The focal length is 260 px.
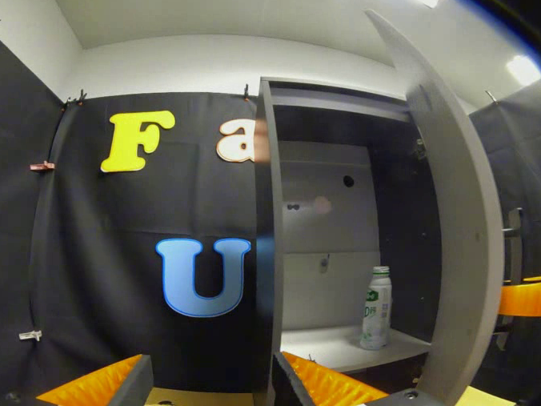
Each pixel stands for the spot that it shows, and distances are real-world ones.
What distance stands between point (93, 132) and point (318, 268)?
1.03 m

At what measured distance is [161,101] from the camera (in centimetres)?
98.0

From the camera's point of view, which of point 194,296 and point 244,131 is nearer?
point 194,296

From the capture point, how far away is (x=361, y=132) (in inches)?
26.47

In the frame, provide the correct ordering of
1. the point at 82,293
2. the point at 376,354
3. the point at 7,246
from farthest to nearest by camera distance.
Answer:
the point at 82,293
the point at 7,246
the point at 376,354

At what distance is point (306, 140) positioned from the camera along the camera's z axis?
0.78 m

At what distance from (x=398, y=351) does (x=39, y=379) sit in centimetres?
115.3

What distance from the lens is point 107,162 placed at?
82.4 centimetres

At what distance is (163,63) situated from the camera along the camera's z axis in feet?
3.56

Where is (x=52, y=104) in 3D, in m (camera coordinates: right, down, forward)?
(-0.883, -0.545, 0.732)

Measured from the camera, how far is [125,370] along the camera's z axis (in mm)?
94

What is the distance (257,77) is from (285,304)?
1162mm

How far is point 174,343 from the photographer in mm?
705

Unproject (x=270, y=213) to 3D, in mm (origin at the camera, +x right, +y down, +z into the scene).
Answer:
(1, 20, 431)

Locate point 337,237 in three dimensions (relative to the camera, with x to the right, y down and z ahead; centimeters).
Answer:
(19.9, 10.8, 73.1)

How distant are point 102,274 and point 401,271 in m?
0.94

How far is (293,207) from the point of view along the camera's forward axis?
0.73 meters

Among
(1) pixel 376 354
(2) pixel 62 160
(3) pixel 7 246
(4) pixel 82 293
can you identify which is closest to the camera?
(1) pixel 376 354

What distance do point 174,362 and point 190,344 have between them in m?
0.10

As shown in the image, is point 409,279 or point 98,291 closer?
point 409,279

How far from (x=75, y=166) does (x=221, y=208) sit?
613mm

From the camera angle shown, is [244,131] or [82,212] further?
[244,131]

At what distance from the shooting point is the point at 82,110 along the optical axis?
0.86 metres
